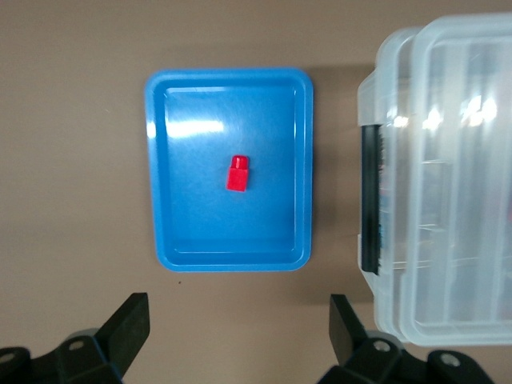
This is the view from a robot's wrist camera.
the blue tray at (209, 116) side-to-side offset relative to the gripper = 3 in to the left
Vertical end effector aim correction toward the blue tray (wrist cam) = up
jaw tip to the small red block distance = 14 in
the blue tray depth along approach from the jaw tips = 14 in
